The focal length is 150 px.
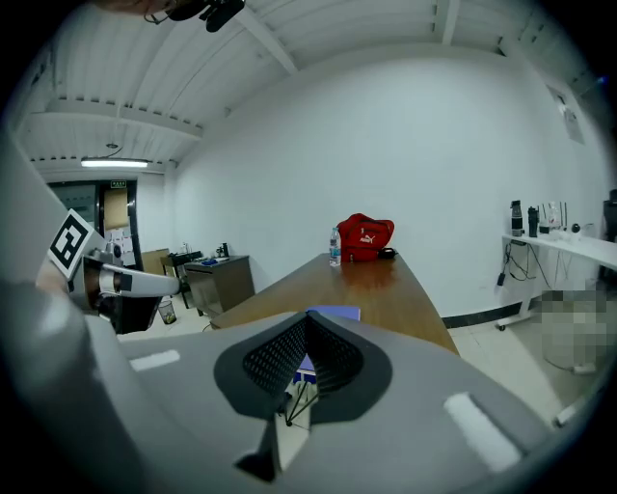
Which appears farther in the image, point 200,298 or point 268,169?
point 200,298

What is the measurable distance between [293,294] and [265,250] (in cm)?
103.3

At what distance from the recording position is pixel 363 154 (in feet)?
3.189

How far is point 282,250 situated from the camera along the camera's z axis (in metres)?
1.377

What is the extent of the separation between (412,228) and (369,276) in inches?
25.00

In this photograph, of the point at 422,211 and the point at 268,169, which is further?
the point at 268,169

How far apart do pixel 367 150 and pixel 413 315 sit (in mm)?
1121

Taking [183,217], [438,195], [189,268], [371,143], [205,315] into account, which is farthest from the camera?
[183,217]

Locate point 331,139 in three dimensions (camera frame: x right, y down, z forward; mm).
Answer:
(181, -855, 1048)

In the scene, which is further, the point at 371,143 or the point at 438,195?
the point at 371,143

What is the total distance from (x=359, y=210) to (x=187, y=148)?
320.8cm

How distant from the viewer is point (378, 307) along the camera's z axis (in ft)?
1.154

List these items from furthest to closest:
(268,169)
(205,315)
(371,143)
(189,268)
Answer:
1. (205,315)
2. (189,268)
3. (268,169)
4. (371,143)

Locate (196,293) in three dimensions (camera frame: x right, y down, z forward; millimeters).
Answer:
(-1416, 635, 1508)

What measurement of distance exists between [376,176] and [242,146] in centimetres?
148.7

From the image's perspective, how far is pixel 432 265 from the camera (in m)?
0.881

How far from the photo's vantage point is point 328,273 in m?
0.707

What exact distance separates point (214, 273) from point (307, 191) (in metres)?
1.147

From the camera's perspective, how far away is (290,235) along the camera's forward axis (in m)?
1.323

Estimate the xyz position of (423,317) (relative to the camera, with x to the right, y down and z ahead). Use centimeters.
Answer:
(26.3, 17.2, 26.2)

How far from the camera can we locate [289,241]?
1.334 metres

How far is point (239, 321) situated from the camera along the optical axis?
1.183ft

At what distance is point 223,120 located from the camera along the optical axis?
152.3 cm
